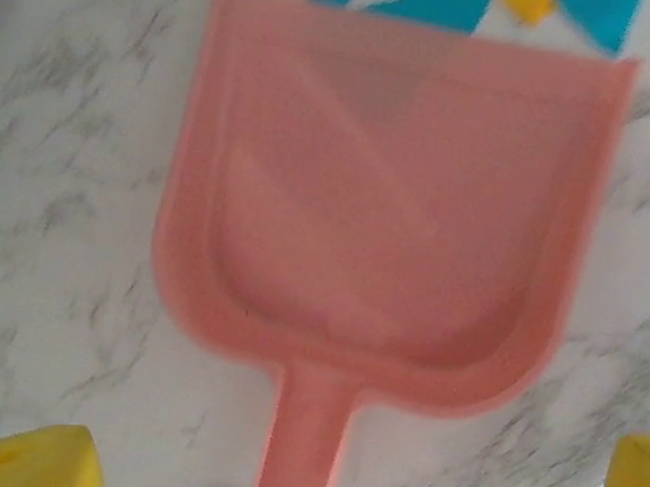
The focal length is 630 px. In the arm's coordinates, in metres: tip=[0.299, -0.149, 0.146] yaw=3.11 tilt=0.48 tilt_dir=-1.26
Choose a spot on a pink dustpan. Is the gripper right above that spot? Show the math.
Pink dustpan: pixel (390, 208)
Spot straight below the gripper: (419, 327)
Gap right in the image ≈ -0.010 m
Gap up in the image ≈ 0.044 m
Image right, in the arm's axes = (cos(yaw), sin(yaw)) = (cos(3.11), sin(3.11)) = (-1.000, 0.032)
Image up, in the arm's axes = (-sin(yaw), cos(yaw)) = (-0.032, -1.000)
Move = gap right · image right + gap up · image up = -0.010 · (-1.000, 0.032) + 0.044 · (-0.032, -1.000) = (0.009, -0.044) m
Goal = tip + move = (0.299, -0.149) + (0.009, -0.044) = (0.308, -0.193) m
Distance to move = √(0.009² + (-0.044)²) = 0.045 m
Lined up (within 0.02 m)? 0.045 ≥ 0.02, so no
